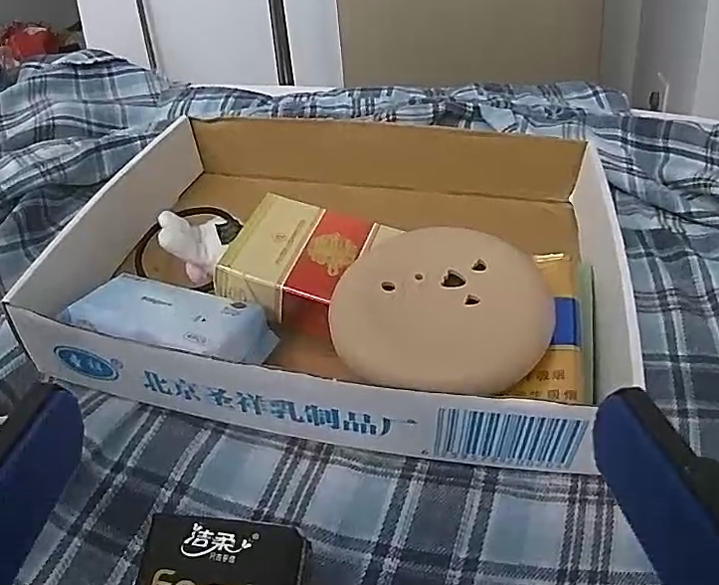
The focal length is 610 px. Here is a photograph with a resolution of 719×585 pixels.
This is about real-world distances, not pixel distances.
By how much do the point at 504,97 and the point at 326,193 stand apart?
192 millimetres

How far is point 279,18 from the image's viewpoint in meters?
1.278

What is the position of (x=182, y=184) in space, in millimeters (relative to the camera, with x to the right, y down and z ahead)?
(-105, -63, 347)

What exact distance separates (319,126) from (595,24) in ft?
3.010

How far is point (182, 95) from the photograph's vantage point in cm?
45.5

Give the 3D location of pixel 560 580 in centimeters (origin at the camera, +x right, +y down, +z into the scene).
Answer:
(6.4, 9.4, 17.3)

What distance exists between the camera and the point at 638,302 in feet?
0.886

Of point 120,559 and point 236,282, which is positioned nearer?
point 120,559

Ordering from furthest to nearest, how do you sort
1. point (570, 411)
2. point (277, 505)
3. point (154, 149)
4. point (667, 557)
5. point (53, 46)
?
point (53, 46), point (154, 149), point (277, 505), point (570, 411), point (667, 557)

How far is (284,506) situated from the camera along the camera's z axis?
0.200 m

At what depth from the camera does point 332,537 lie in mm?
191

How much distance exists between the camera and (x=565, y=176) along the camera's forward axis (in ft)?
1.051

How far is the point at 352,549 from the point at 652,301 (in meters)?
0.180

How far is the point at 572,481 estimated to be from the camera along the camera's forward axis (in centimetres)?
20.1

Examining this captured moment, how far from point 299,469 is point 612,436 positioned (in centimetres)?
13.3

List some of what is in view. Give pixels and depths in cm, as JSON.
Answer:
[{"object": "blue wipes pack", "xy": [172, 316], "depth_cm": 22.6}, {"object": "red-and-gold carton", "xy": [296, 262], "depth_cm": 25.1}, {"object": "open cardboard box", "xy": [316, 421], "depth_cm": 20.8}]

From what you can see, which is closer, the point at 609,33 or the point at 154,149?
the point at 154,149

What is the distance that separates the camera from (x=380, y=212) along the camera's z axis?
33.0cm
